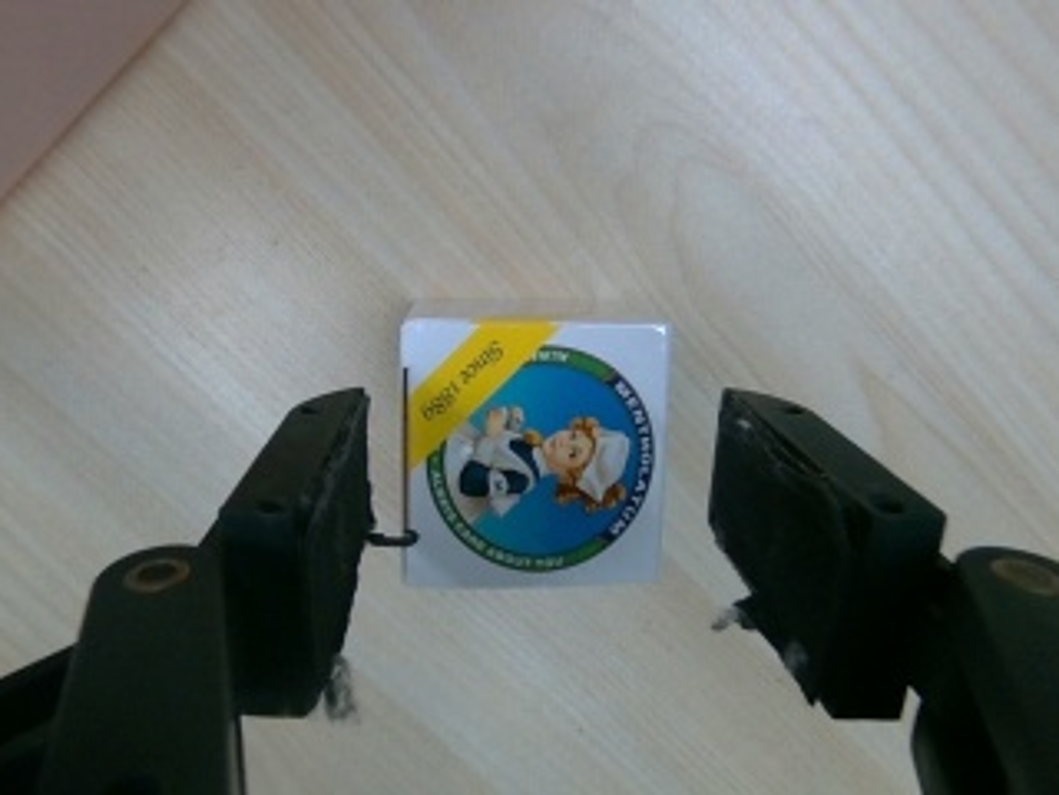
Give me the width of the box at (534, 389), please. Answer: I'd estimate 4.3 centimeters.
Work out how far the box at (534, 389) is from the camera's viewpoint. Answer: The camera is 11.6 centimeters from the box at (534, 389).
